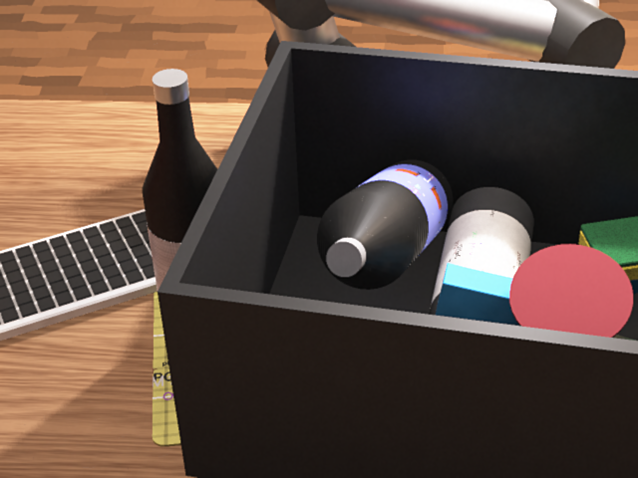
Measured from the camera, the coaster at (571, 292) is 0.994 metres away.
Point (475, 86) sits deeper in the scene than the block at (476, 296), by 0.156 metres.
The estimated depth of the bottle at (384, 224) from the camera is 0.999 metres.
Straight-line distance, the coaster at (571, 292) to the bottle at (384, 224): 0.169 metres.
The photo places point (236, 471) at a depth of 1.026 metres.
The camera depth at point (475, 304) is 1.028 metres.
